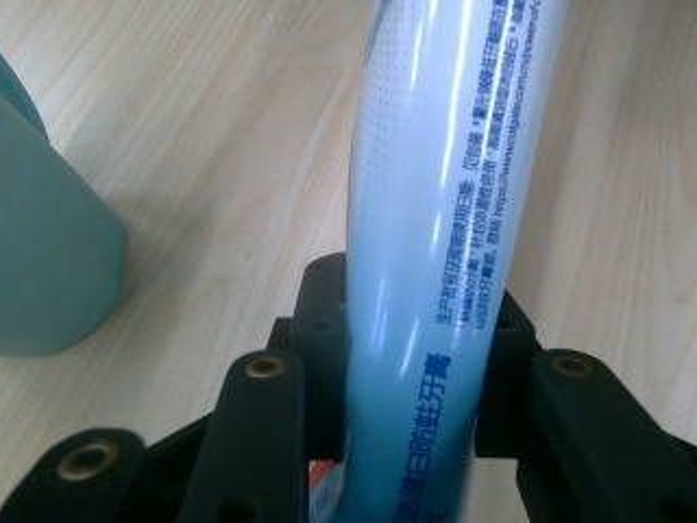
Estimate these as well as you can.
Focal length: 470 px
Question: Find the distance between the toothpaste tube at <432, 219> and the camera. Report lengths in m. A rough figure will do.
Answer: 0.07 metres

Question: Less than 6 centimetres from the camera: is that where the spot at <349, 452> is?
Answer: no

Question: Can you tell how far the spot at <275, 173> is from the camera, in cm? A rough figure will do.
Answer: 21 centimetres

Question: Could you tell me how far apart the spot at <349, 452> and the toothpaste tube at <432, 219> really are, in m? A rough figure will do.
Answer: 0.04 metres

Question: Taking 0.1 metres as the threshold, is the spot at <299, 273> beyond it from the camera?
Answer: yes

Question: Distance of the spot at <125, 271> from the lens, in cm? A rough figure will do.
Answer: 20 centimetres

